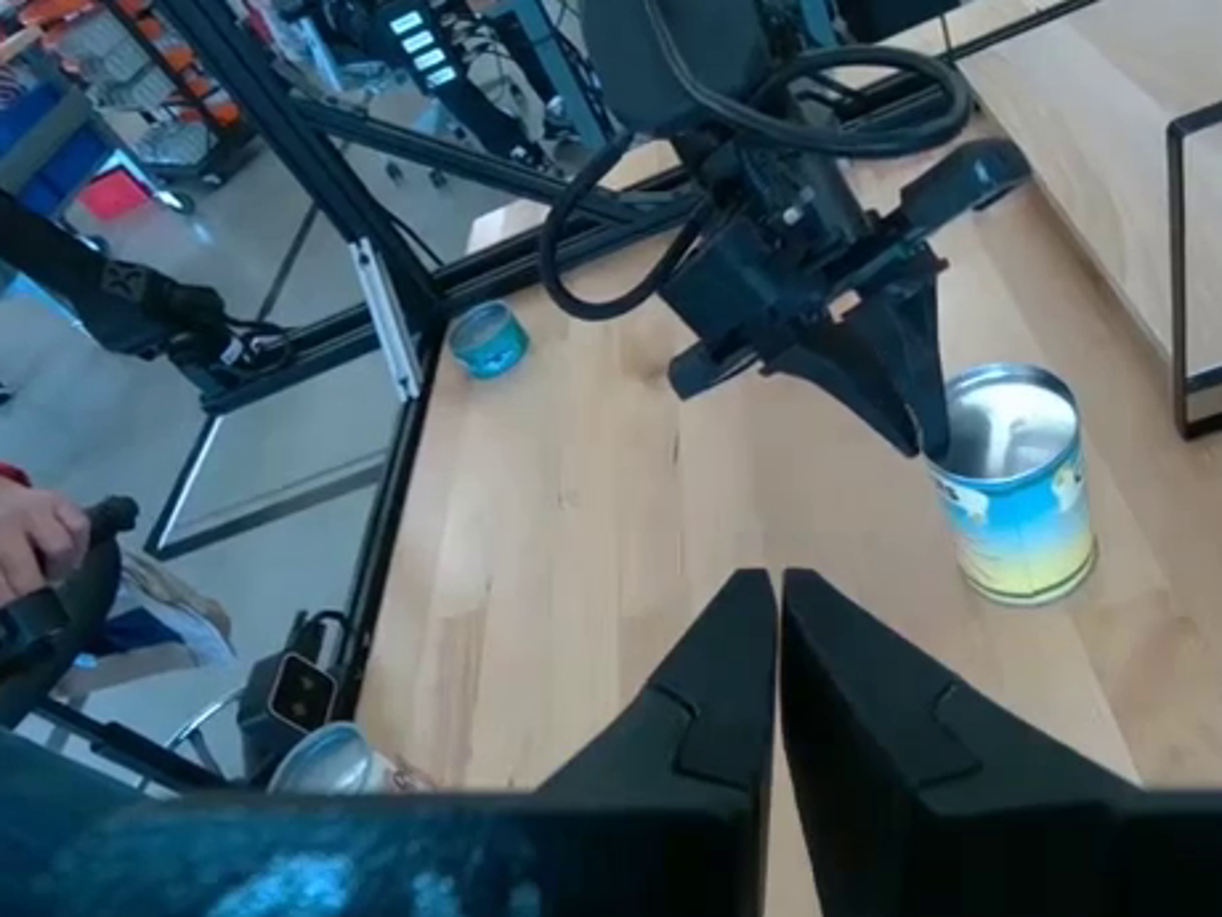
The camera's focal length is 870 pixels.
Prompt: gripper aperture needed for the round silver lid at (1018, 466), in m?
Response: approximately 0.051 m

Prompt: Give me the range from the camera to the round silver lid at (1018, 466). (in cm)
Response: approximately 35.8 cm

